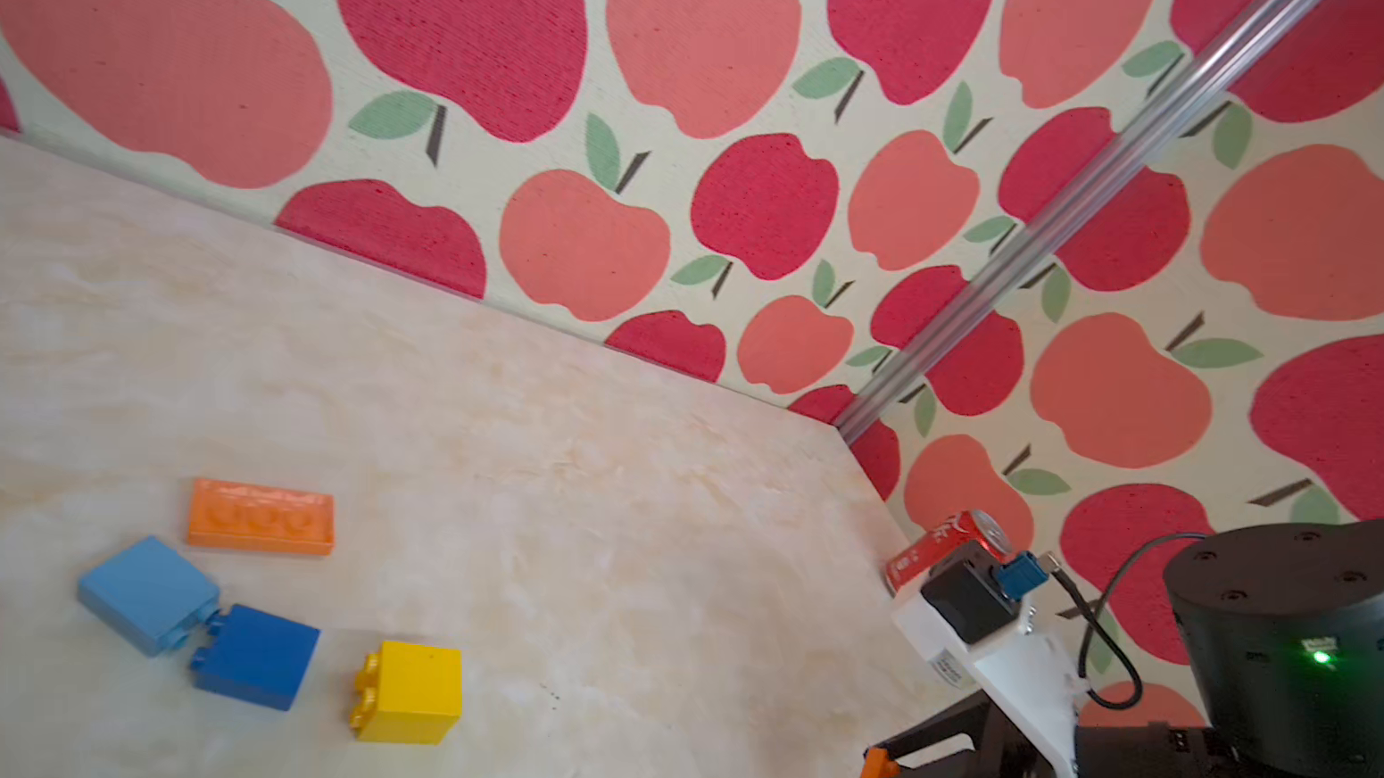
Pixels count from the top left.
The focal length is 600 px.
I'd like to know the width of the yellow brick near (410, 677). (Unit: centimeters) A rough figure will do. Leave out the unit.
5
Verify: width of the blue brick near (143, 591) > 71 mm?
no
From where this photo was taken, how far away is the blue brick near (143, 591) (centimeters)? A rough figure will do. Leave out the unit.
25
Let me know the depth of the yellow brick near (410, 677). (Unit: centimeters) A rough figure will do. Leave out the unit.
28
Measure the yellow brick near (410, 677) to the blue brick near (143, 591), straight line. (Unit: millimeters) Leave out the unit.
114
